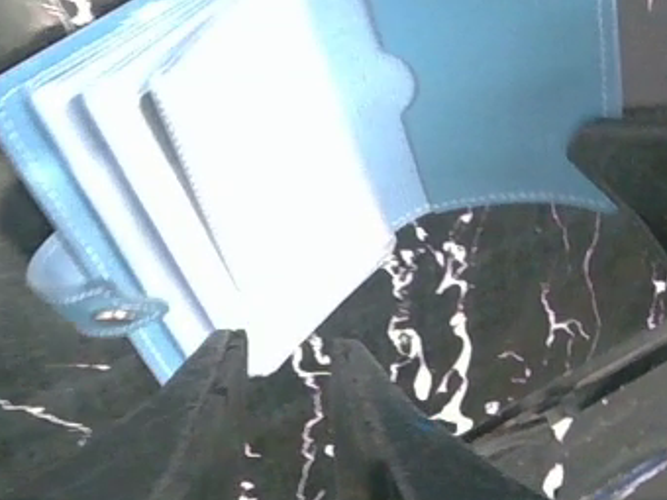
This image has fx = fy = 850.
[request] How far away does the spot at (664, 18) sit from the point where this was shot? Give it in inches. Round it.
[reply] 12 inches.
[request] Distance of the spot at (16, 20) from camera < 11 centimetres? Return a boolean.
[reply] False
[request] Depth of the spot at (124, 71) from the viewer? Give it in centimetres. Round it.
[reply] 20 centimetres.
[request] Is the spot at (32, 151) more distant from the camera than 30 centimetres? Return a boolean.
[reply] False
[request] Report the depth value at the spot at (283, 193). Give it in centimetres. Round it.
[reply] 23 centimetres.
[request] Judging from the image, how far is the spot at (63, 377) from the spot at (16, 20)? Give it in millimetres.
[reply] 99 millimetres.
